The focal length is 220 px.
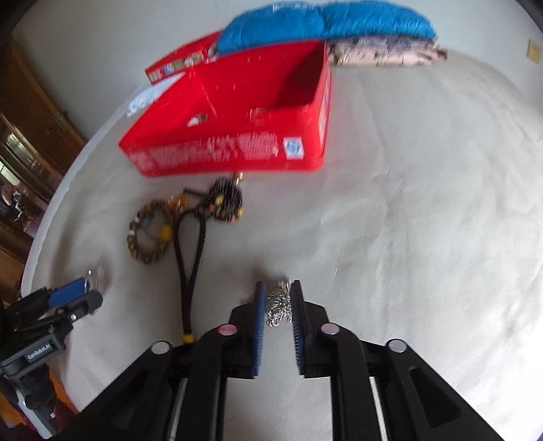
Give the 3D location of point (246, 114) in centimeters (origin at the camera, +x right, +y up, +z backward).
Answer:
(-2.0, 8.4, -16.0)

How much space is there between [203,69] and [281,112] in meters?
0.30

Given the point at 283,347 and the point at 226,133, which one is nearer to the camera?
the point at 283,347

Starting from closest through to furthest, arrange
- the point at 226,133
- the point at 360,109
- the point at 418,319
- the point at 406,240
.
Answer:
1. the point at 418,319
2. the point at 406,240
3. the point at 226,133
4. the point at 360,109

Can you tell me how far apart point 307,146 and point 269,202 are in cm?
5.9

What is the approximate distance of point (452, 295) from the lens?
0.369 feet

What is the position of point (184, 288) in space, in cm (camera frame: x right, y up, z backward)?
(-7.3, -5.6, -16.7)

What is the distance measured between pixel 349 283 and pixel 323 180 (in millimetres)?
93

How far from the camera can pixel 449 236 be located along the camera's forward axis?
134mm

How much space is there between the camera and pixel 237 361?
63mm

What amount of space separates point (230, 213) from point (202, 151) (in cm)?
7.4

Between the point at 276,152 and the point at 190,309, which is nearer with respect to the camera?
the point at 190,309

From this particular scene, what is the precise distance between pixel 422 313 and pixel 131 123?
0.66 meters

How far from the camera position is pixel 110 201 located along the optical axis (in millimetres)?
282

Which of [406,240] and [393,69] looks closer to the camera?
[406,240]

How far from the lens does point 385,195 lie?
0.17 metres

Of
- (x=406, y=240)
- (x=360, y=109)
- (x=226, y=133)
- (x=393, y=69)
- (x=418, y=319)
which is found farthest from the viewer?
(x=393, y=69)

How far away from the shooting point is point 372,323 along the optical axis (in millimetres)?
123

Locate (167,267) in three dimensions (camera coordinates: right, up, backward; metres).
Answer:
(-0.097, -0.043, -0.188)

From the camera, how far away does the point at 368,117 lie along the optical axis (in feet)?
0.73

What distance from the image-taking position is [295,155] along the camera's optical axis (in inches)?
7.35

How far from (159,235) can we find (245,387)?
16.4cm

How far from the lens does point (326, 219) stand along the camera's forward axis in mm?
171
